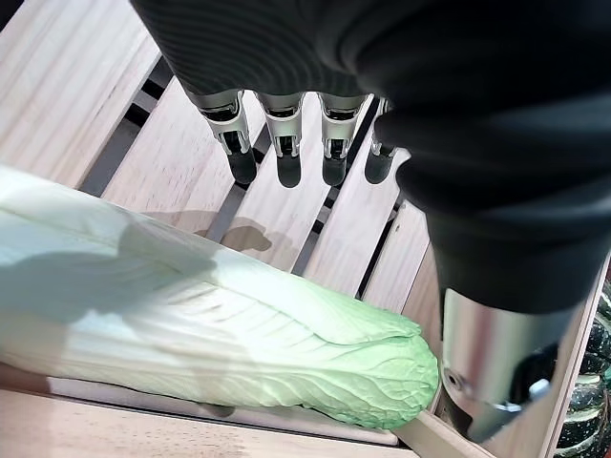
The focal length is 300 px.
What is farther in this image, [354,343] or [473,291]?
[354,343]

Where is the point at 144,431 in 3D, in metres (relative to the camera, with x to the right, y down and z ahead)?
(-0.061, 0.067, 0.109)

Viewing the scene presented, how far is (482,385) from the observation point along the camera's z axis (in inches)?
2.84

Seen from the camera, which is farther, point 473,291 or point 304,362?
point 304,362

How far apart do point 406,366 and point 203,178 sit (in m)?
0.188

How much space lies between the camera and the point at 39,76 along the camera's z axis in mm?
162

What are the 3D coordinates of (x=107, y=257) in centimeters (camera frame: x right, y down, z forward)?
(-7.8, 0.4, 11.5)

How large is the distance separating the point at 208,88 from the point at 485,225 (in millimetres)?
84

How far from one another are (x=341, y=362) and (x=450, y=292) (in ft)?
0.355

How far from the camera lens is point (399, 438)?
21.7 cm

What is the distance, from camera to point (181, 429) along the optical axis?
117 mm

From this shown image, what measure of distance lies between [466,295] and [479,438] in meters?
0.050

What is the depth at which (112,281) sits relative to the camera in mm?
114

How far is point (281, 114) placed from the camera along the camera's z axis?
0.448 feet

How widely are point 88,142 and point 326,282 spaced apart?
0.196 m

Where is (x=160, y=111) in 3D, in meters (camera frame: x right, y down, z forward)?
(-0.097, -0.088, 0.193)

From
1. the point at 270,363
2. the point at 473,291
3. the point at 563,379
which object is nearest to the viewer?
the point at 473,291

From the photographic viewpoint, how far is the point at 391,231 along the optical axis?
0.292 metres

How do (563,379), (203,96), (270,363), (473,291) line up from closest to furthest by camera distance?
(473,291) → (203,96) → (270,363) → (563,379)

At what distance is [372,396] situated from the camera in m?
0.179

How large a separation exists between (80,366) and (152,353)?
0.076 feet

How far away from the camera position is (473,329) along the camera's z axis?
0.067 m

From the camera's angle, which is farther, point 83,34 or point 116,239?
point 83,34
